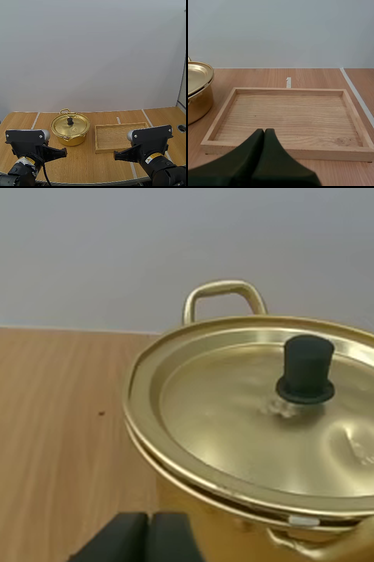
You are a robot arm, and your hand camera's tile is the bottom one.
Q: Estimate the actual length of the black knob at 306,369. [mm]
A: 32 mm
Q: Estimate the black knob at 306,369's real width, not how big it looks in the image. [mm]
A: 20 mm
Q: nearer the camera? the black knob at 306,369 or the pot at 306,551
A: The pot
